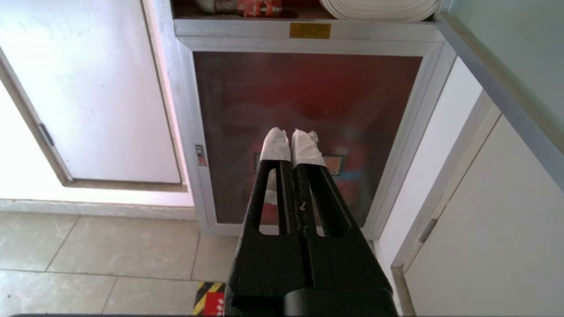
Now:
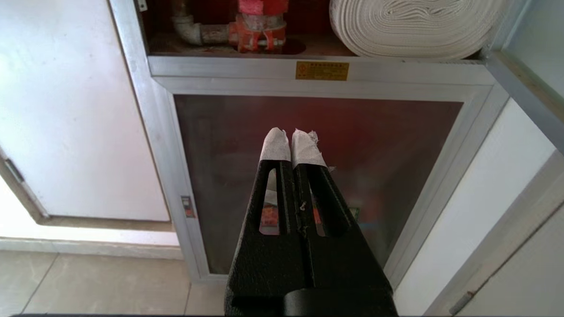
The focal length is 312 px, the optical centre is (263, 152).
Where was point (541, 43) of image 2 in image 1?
[469, 3]
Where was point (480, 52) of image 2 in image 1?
[433, 15]
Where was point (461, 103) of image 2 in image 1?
[421, 57]
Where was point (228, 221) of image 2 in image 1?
[234, 169]
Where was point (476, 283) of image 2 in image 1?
[438, 210]
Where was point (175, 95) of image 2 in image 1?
[194, 52]
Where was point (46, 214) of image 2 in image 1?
[70, 178]
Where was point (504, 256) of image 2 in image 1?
[456, 181]
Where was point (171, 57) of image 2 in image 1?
[192, 20]
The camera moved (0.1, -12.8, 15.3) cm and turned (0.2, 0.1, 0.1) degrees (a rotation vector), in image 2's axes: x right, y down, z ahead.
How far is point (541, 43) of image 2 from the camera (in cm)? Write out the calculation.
Match in image 1: (469, 3)
Lens distortion: small
Corrected for the turn = (469, 3) rotated by (-0.2, -0.1, -0.1) degrees = (468, 4)
Shift in x = 468 − 541 = -73 px
Pixels from centre = 468 − 263 = 205 px
Depth = (focal length × move right − pixels from centre × move ahead) / shift = (312 × 0.1 − 205 × 15.3) / (-73) = (31.2 − 3136.5) / (-73) = -3105.3 / (-73) = 42.5 cm
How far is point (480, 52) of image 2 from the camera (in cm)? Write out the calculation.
Match in image 1: (433, 15)
Lens distortion: small
Corrected for the turn = (433, 15) rotated by (-0.2, -0.1, -0.1) degrees = (432, 16)
Shift in x = 432 − 480 = -48 px
Pixels from centre = 432 − 263 = 169 px
Depth = (focal length × move right − pixels from centre × move ahead) / shift = (312 × 0.1 − 169 × 15.3) / (-48) = (31.2 − 2585.7) / (-48) = -2554.5 / (-48) = 53.2 cm
